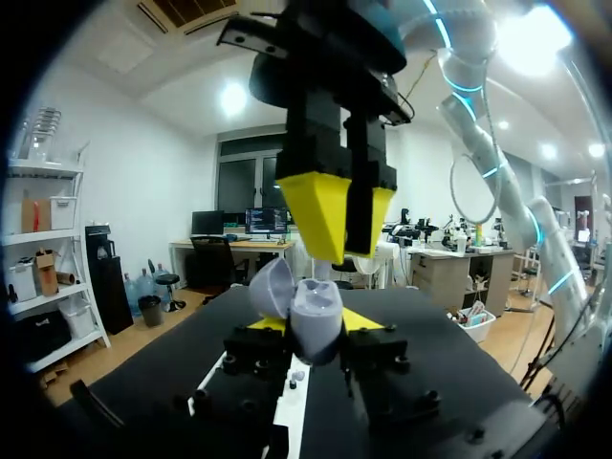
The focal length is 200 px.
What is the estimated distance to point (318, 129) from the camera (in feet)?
0.220

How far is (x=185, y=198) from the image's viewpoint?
2564mm

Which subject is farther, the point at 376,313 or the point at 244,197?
the point at 244,197

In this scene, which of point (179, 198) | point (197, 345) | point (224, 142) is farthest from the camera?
point (224, 142)

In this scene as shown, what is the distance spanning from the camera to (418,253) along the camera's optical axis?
4.951ft

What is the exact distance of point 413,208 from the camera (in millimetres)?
2686

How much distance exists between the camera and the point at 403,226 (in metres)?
1.701

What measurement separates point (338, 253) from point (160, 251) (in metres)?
2.844

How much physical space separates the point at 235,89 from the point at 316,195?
2519mm

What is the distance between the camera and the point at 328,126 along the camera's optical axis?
0.229 feet

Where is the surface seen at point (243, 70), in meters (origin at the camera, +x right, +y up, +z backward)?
(-0.719, 1.648, -1.431)

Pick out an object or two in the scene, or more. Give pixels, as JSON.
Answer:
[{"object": "case", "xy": [316, 310]}]

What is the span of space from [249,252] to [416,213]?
2410mm

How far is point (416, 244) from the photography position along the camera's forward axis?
1718 mm

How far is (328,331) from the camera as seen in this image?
0.269 ft

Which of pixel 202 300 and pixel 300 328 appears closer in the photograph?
pixel 300 328

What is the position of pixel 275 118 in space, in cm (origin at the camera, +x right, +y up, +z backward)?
(-57.7, 171.7, -259.8)

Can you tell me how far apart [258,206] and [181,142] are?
5.466 ft
